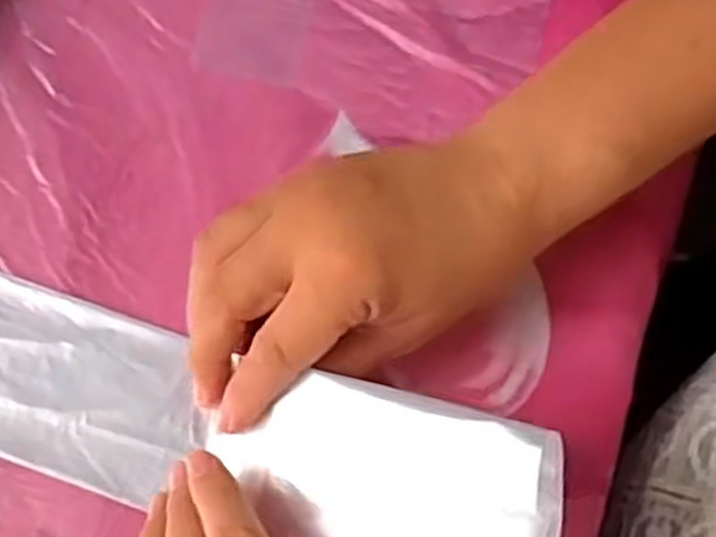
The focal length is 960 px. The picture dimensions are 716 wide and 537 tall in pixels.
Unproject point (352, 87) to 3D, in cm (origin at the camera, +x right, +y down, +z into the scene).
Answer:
(-0.3, -7.0, 38.0)

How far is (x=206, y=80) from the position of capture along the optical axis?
37.3 centimetres

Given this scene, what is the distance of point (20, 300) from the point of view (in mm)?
342

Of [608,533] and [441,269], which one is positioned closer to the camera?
[441,269]

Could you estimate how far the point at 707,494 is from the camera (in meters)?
0.361

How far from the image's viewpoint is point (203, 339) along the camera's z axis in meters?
0.313

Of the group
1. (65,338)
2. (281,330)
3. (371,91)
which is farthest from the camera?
(371,91)

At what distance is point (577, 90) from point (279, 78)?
0.113 metres

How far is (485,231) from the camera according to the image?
12.28 inches

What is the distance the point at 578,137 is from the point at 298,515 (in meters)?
0.151

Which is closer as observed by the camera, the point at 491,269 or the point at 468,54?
the point at 491,269

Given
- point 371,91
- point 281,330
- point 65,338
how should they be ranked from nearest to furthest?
point 281,330, point 65,338, point 371,91

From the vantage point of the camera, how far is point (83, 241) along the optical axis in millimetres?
352

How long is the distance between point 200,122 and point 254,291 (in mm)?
94

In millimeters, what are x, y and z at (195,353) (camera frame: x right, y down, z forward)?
(-54, 28, 315)

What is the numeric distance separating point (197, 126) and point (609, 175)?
151 mm

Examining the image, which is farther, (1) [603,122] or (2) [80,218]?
(2) [80,218]

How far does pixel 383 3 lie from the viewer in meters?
0.389

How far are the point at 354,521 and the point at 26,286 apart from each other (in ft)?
0.488

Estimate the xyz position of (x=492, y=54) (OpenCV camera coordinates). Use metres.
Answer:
(0.051, -0.083, 0.386)

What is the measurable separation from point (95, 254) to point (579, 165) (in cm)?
17.3

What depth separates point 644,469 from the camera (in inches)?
15.46

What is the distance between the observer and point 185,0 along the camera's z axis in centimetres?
38.2
